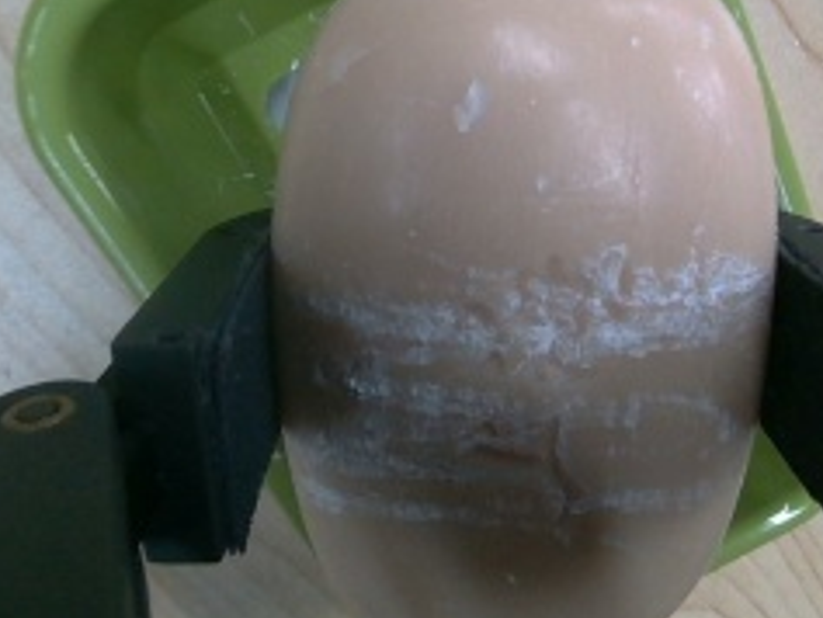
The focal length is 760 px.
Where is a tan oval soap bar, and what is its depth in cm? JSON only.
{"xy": [526, 213], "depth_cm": 6.8}
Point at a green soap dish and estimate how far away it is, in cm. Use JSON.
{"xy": [182, 5], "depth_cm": 11.4}
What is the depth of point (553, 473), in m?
0.07
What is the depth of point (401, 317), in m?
0.07
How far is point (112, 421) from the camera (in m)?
0.07
